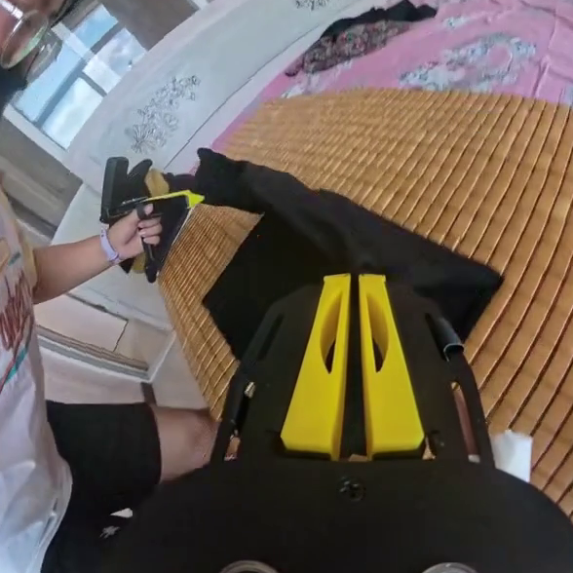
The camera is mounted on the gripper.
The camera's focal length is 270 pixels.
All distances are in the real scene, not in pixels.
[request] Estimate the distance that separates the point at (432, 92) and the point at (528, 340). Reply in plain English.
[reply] Close to 68.6cm.
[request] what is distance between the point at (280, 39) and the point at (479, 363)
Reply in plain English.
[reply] 185.8cm or so.
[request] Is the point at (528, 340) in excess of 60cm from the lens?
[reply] No.
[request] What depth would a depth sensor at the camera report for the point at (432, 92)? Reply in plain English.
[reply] Maybe 55.2cm.
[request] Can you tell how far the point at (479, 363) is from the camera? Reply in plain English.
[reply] Approximately 27.7cm.
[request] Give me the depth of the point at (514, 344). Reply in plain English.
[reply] 25.6cm, roughly.
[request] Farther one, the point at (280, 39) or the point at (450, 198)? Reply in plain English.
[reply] The point at (280, 39).
